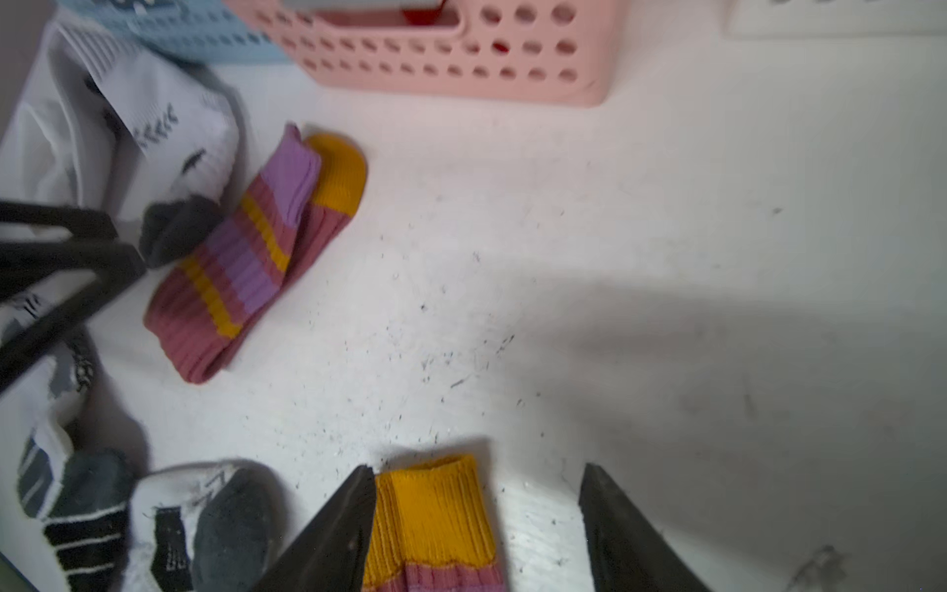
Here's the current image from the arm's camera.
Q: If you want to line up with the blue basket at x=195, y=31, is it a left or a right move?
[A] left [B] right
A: A
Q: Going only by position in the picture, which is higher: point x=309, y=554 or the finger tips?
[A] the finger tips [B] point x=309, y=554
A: A
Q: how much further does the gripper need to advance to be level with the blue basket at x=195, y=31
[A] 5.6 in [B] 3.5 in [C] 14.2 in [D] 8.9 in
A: D
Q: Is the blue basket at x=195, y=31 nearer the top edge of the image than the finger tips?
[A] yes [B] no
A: A
